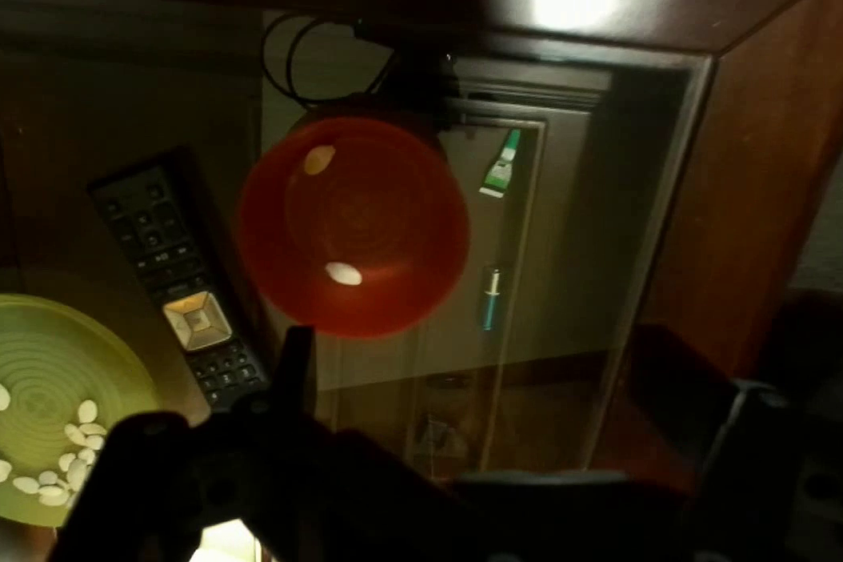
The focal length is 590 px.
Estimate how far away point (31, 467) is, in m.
0.427
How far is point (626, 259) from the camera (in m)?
0.355
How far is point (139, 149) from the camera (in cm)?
34.4
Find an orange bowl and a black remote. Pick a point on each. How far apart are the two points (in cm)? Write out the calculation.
Orange bowl: at (362, 218), depth ≈ 33.8 cm
Black remote: at (174, 273), depth ≈ 33.6 cm
Gap in the image plane ≈ 11.2 cm
Depth gap = 33.8 − 33.6 = 0.2 cm
Distance = √(gap in the image plane² + depth gap²) = √(11.2² + 0.2²) = 11.2 cm
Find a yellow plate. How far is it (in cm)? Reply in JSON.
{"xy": [43, 358], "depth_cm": 39.1}
